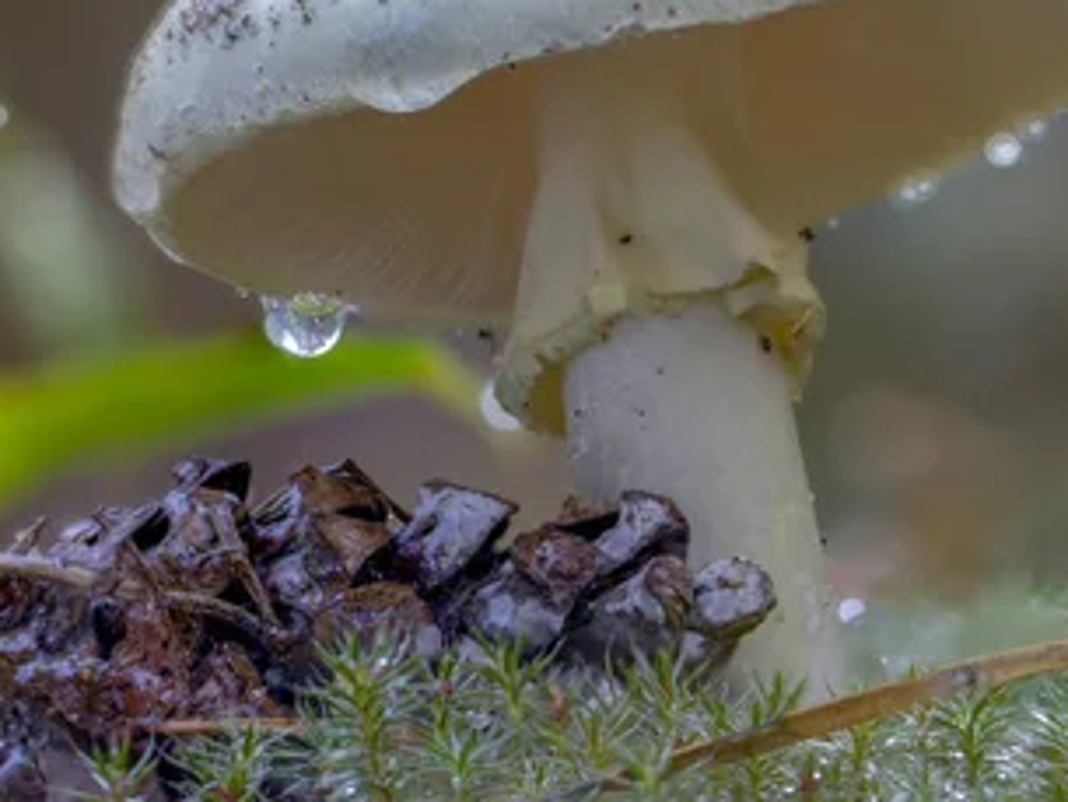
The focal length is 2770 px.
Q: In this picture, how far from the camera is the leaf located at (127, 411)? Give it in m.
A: 0.213 m
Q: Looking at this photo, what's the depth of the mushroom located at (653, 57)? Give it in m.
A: 0.171 m
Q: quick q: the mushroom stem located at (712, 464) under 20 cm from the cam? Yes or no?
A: yes
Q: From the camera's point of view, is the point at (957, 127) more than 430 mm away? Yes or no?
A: no
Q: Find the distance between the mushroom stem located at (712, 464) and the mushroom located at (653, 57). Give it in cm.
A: 2.5 cm
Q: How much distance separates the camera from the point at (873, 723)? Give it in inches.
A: 5.5 in
